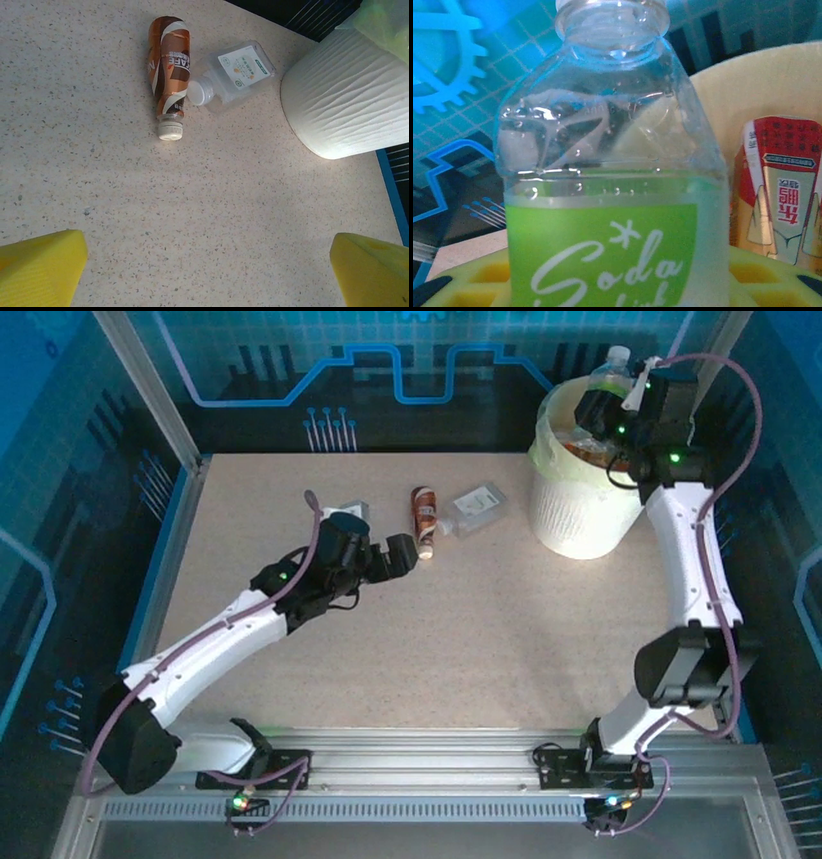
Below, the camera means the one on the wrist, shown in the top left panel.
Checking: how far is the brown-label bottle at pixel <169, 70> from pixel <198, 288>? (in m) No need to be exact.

Approximately 0.28 m.

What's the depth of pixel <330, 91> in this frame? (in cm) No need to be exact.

Approximately 40 cm.

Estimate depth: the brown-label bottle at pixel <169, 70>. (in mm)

I'd estimate 320 mm.

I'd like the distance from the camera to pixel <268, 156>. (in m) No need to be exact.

It's 0.43 m away.

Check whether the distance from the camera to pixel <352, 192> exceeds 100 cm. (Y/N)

N

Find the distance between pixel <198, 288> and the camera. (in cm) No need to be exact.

About 30 cm.

